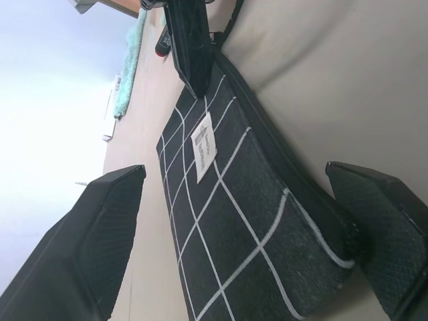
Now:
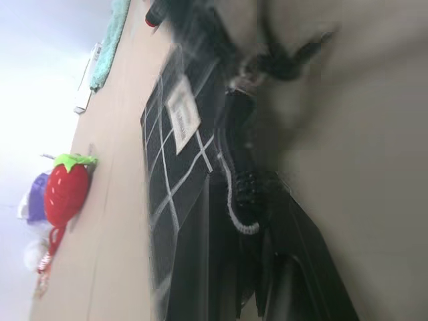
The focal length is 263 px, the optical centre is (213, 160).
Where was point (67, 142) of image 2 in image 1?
[98, 169]
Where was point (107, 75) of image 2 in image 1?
[128, 104]
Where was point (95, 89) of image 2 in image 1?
[118, 118]
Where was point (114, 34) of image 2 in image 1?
[130, 65]
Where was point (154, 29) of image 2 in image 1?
[164, 58]
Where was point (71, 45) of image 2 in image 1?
[95, 78]
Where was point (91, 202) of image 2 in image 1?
hidden
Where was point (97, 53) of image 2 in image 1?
[118, 83]
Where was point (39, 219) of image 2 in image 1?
hidden
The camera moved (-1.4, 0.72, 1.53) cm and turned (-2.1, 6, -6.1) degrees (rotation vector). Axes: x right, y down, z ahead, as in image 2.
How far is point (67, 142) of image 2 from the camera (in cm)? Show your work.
In image 1: (98, 169)
Lens distortion: small
Corrected for the turn = (98, 169) rotated by (2.1, -6, 6.1) degrees = (64, 145)
Disparity in x = 64 − 67 = -3 px, too small to triangulate
Depth ≈ 70.1 cm
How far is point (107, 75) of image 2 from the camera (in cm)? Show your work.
In image 1: (128, 104)
Lens distortion: small
Corrected for the turn = (128, 104) rotated by (2.1, -6, 6.1) degrees = (103, 81)
Disparity in y = 81 − 75 = 6 px, too small to triangulate
Depth ≈ 54.7 cm
